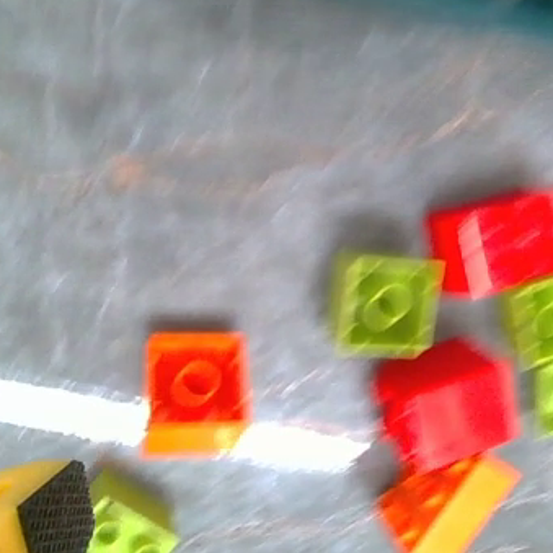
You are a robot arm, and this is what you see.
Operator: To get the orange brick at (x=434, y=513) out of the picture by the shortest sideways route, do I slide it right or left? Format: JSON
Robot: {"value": "right"}
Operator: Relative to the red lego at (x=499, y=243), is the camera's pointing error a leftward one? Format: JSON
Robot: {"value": "yes"}
